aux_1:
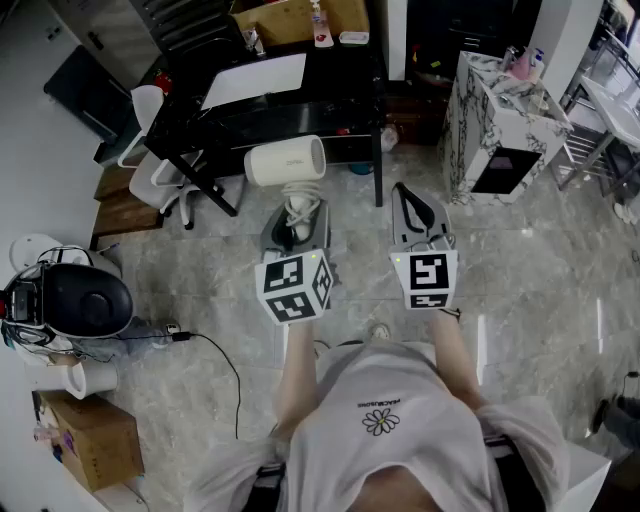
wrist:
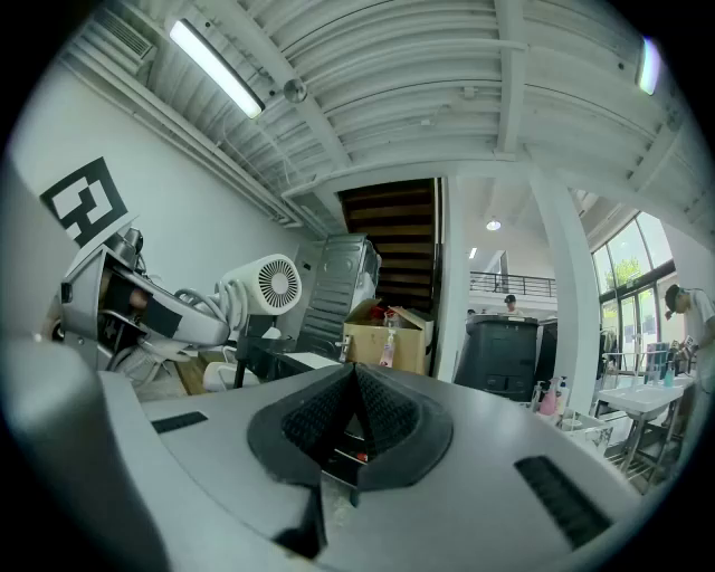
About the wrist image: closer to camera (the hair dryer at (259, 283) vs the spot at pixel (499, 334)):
hair dryer at (259, 283)
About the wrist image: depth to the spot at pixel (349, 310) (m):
1.47
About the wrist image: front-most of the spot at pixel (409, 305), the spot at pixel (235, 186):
spot at pixel (235, 186)
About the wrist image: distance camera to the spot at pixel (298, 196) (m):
2.25
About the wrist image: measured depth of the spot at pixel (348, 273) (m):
1.59
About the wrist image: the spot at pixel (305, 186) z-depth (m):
1.94
